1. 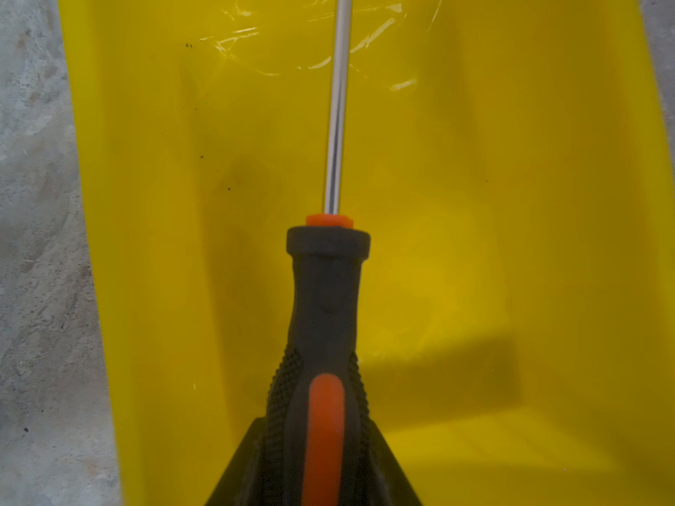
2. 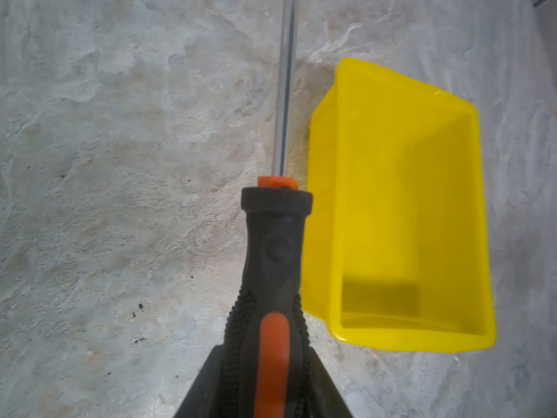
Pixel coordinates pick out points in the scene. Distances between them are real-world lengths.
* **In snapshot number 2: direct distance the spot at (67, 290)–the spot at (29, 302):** 2.6 centimetres.
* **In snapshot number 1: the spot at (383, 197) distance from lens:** 14.9 centimetres.
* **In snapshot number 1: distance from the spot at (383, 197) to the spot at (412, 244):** 2.7 centimetres.
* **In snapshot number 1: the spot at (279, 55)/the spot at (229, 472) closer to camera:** The spot at (229, 472).
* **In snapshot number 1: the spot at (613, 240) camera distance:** 9.3 centimetres.
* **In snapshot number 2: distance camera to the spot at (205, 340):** 21.1 centimetres.
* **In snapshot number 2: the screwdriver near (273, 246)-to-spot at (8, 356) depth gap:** 8.6 centimetres.
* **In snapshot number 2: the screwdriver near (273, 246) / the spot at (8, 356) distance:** 24.4 centimetres.
